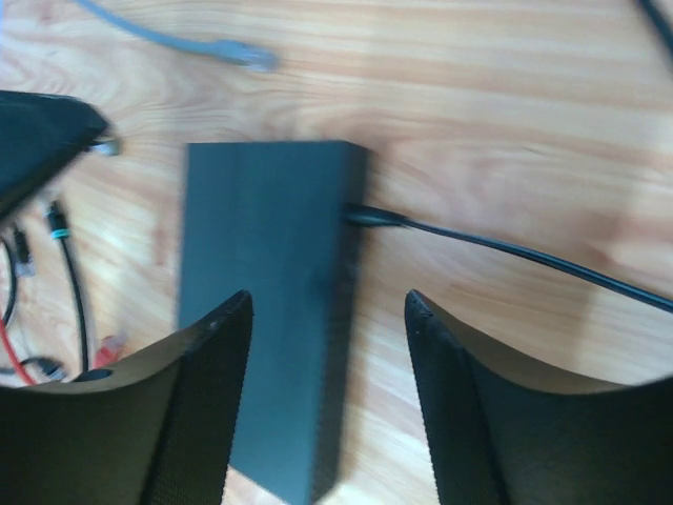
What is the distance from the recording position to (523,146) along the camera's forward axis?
0.475ft

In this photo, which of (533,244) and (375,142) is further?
(375,142)

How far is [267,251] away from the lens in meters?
0.183

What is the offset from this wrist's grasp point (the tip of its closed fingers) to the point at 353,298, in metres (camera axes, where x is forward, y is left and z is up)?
(0.032, -0.011, -0.001)

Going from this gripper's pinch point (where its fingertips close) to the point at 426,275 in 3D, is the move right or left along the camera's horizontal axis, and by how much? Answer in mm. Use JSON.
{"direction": "right", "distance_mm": 40}

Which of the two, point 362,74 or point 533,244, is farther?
point 362,74

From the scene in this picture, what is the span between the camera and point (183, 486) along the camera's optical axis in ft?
0.277

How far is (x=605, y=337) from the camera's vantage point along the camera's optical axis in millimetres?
132

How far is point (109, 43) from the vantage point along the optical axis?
0.297 m

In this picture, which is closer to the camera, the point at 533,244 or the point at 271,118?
the point at 533,244

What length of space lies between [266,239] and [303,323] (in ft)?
0.135

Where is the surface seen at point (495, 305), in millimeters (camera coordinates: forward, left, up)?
(151, -61, -21)

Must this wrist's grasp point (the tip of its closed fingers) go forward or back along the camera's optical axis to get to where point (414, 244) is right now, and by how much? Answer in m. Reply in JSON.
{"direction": "forward", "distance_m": 0.020}

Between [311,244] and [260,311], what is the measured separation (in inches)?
1.69

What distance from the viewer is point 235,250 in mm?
195

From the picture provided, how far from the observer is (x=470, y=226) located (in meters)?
0.156

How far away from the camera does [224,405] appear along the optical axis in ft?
0.375

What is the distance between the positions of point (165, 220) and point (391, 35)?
178 mm

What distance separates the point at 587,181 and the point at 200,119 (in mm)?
204

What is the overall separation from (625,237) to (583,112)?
0.043 meters

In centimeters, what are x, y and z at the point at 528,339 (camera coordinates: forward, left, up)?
(14.5, -7.1, -3.2)

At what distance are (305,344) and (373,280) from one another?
41mm

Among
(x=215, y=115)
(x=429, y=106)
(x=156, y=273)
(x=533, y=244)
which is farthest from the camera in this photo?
(x=156, y=273)

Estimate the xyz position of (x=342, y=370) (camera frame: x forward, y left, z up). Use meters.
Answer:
(0.182, -0.005, -0.054)

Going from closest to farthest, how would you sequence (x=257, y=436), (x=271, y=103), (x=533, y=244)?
(x=533, y=244)
(x=257, y=436)
(x=271, y=103)

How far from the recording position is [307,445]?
174 millimetres

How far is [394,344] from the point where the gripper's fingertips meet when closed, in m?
0.043
